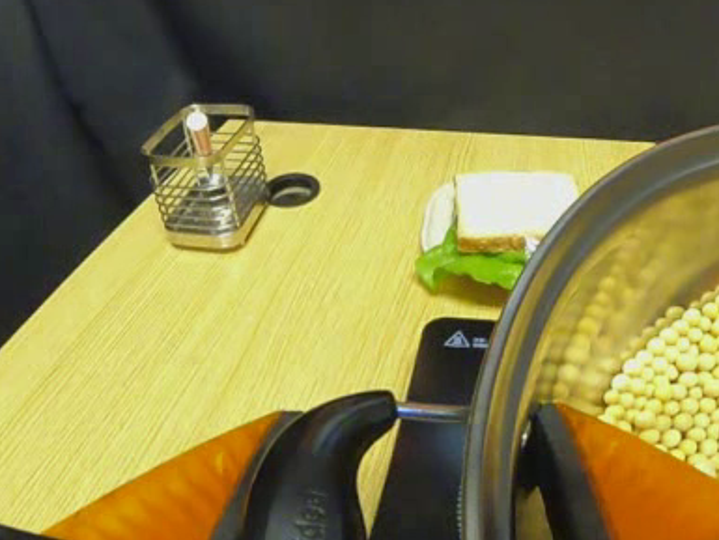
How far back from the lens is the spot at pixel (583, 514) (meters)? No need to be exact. 0.10
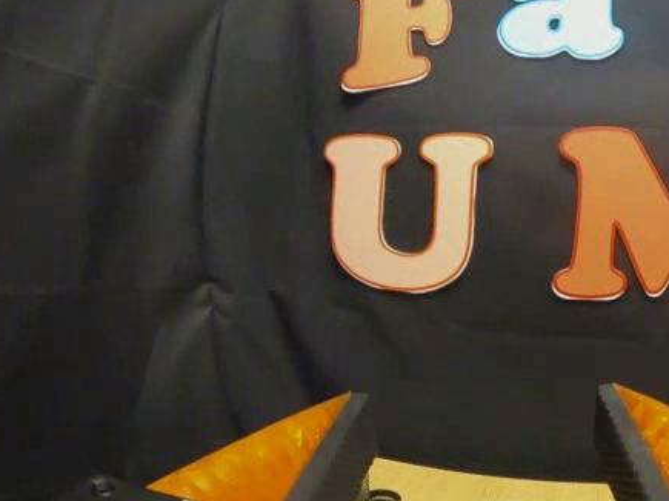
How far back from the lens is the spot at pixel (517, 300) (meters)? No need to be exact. 0.72
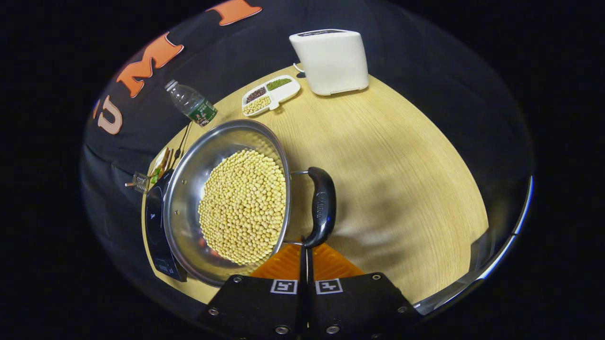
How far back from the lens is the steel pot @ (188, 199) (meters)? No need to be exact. 0.22
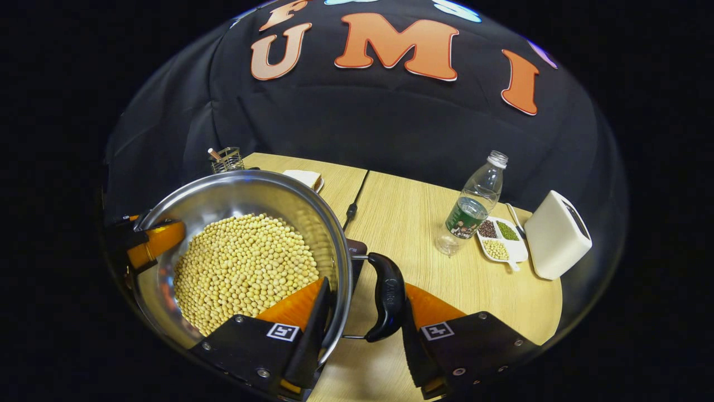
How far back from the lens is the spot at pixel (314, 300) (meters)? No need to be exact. 0.10
